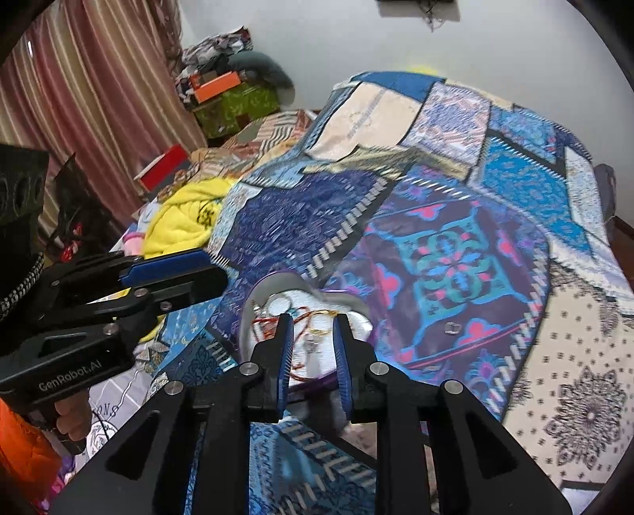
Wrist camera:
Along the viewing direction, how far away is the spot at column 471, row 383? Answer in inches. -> approx. 5.6 inches
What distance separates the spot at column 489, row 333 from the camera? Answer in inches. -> approx. 6.0 inches
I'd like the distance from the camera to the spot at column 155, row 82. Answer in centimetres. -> approx. 110.7 centimetres
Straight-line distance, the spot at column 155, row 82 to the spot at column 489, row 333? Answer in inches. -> approx. 80.3 inches
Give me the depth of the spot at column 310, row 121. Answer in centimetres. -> approx. 84.0 centimetres
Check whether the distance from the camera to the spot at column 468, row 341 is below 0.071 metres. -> no
